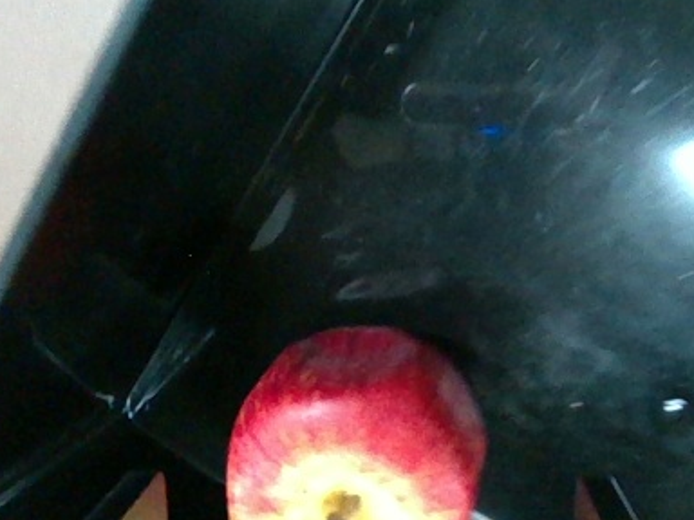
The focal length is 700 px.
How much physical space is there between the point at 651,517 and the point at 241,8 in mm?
196

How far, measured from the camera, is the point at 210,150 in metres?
0.174

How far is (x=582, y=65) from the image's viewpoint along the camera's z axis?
198mm

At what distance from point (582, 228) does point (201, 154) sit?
114mm

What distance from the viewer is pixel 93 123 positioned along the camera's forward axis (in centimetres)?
11.8

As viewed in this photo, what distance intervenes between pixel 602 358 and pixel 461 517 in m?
0.070

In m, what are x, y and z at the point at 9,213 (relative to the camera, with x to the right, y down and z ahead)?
(-0.115, -0.016, 0.251)

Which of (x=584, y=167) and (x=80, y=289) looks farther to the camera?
(x=584, y=167)

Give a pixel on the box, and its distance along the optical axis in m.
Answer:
(644, 174), 0.201 m

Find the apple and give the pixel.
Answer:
[355, 464]

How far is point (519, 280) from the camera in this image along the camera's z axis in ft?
0.705

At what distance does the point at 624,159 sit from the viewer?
20.1cm

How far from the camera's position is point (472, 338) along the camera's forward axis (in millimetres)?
222

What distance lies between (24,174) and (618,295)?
7.88 inches

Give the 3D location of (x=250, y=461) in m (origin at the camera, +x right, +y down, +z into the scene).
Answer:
(-0.024, 0.050, 0.178)

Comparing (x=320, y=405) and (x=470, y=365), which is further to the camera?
(x=470, y=365)

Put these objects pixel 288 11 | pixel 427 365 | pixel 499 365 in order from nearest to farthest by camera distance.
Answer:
pixel 288 11 < pixel 427 365 < pixel 499 365

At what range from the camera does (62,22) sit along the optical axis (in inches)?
9.17

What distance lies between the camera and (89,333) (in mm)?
186
